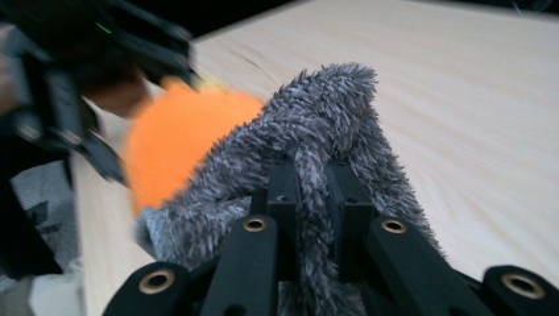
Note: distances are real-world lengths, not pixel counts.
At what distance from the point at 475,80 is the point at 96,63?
1.149 feet

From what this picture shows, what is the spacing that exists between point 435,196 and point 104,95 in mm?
251

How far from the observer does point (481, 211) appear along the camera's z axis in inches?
7.55

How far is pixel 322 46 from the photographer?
0.433 meters

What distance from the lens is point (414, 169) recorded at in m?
0.228

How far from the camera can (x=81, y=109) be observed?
174mm

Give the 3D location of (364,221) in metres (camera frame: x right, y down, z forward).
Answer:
(0.022, 0.016, 0.073)

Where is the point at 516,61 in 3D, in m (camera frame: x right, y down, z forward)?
(0.266, -0.109, 0.317)

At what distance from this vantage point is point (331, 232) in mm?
81

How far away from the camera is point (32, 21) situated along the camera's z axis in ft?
0.531

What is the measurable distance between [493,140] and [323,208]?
22.7 cm

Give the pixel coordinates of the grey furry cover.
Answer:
(310,141)

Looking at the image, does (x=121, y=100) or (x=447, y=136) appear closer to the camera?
(x=121, y=100)

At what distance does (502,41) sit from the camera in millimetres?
353

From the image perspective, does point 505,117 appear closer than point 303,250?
No

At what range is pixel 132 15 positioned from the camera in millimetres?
194

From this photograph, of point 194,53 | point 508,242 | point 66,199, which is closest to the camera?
point 508,242

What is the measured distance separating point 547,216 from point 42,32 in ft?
1.090
